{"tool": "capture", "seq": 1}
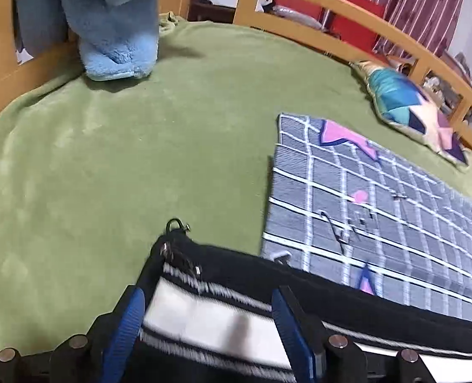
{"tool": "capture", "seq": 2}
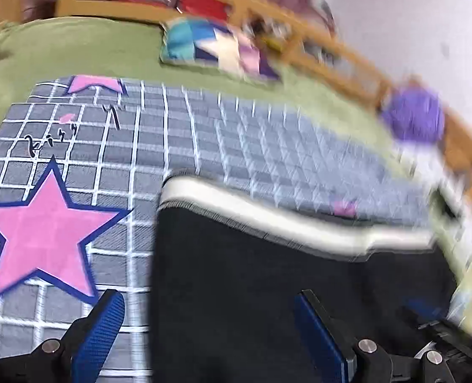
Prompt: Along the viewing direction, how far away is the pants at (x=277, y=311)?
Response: It's roughly 23.8cm from the lens.

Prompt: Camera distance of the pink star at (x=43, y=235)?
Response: I'd estimate 20.3cm.

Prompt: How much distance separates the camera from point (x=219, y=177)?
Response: Depth: 35.9cm.

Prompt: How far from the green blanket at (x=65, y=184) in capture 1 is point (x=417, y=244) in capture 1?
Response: Estimated: 37.9cm.

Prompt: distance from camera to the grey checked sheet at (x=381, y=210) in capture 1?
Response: The depth is 26.5cm.

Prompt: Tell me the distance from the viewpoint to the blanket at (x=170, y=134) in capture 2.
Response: Around 36.7cm.

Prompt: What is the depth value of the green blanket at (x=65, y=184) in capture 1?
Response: 19.8cm, roughly.

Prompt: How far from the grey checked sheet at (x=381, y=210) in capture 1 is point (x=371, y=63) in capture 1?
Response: Close to 64.1cm.

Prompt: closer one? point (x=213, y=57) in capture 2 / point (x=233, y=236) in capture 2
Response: Closer: point (x=233, y=236) in capture 2

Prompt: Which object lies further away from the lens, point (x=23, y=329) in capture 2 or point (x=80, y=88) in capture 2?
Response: Point (x=80, y=88) in capture 2 is the more distant one.

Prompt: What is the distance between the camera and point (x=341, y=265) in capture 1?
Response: Approximately 20.9cm.

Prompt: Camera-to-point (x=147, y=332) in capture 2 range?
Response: It's about 18.7cm away.

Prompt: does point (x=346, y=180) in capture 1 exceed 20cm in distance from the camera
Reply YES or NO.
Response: YES.

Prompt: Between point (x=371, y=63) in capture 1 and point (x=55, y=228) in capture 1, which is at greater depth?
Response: Point (x=371, y=63) in capture 1 is further away.

